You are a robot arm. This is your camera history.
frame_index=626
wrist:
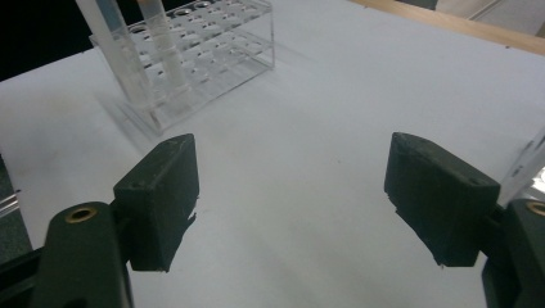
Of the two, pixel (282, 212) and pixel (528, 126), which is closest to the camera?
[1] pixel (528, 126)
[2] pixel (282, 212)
2
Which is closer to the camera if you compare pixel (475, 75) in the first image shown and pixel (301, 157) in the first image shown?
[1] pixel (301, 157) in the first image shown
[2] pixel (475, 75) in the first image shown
1
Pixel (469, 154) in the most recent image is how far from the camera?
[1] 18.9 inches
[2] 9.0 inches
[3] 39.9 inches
2
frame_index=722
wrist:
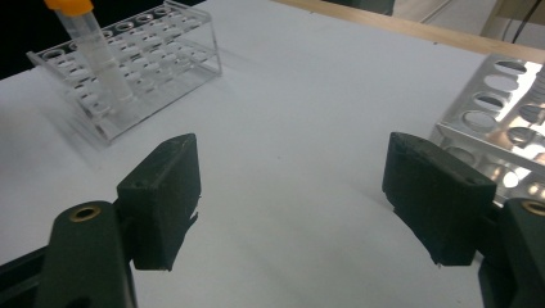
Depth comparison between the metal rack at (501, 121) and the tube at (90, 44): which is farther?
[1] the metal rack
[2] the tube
2
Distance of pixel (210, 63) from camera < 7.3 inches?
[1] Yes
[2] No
2
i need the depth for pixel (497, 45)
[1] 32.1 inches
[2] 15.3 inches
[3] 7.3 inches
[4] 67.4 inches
2
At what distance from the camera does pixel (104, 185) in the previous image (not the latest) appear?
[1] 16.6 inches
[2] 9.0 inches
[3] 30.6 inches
2
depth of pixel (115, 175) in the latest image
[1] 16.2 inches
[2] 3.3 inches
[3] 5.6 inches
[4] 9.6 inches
4
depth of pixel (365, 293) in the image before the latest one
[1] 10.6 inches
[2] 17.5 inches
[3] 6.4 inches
3
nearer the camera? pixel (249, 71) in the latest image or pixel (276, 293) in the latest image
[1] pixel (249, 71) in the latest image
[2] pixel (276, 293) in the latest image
2
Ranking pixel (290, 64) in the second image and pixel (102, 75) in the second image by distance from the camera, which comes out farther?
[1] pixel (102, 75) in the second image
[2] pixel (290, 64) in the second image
2
